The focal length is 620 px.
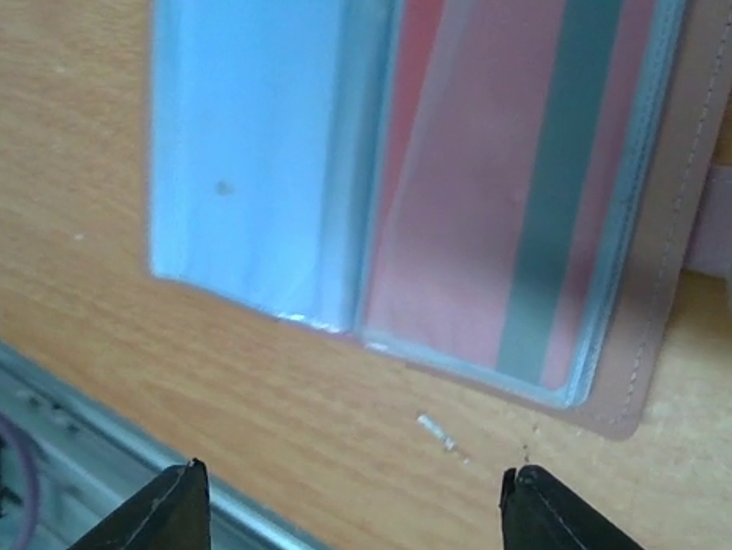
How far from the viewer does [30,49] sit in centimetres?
22.4

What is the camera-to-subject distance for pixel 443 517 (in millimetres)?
174

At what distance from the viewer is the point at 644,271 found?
0.427 ft

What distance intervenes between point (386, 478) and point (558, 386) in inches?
2.52

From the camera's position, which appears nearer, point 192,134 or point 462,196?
point 462,196

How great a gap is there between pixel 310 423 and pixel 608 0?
0.452 feet

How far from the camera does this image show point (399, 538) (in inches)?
7.21

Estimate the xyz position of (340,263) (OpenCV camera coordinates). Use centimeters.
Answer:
(-0.7, -0.3, 16.4)

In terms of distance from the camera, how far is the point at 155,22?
177 mm

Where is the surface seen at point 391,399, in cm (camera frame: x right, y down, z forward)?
(0.7, 3.5, 17.5)

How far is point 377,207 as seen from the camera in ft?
0.511

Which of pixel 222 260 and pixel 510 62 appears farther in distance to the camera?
pixel 222 260

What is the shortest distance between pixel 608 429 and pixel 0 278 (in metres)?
0.250

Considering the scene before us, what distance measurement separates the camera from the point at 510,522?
9.6cm

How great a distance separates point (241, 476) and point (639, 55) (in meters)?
0.173

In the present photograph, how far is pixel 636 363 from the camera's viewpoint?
0.136 metres

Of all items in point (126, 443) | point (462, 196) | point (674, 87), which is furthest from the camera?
point (126, 443)

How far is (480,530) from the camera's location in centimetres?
16.9

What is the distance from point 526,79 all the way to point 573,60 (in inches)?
0.40

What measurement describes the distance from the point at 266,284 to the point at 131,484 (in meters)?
0.133

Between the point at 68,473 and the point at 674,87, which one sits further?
the point at 68,473

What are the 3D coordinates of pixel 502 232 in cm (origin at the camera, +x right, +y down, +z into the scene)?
(3.1, -1.0, 14.1)

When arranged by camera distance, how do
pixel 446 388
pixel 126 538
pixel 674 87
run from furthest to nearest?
pixel 446 388
pixel 674 87
pixel 126 538
